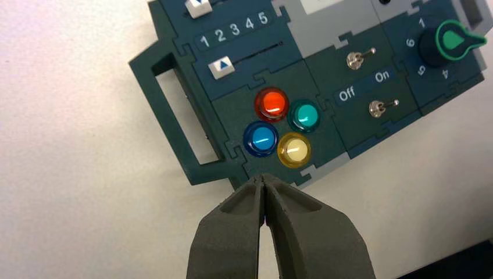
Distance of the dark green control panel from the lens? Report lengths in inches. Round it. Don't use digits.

nine inches

